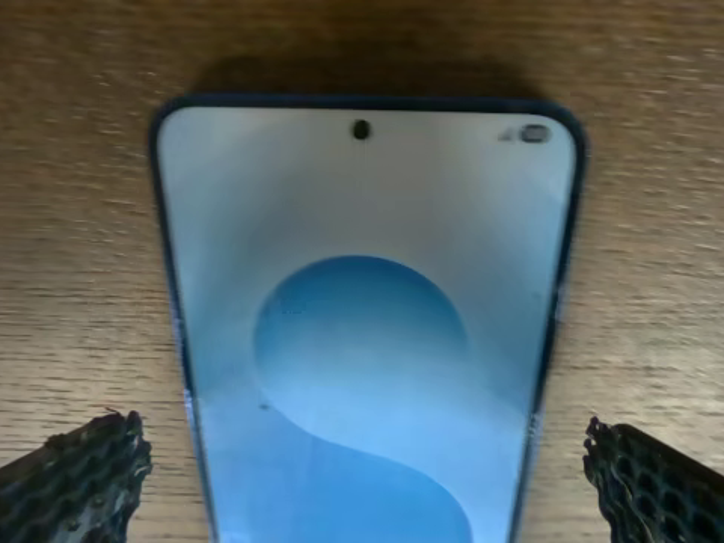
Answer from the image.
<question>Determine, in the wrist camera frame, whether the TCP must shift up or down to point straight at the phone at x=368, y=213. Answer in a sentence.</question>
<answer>For the fingers to point right at the phone, the wrist-cam view says move up.</answer>
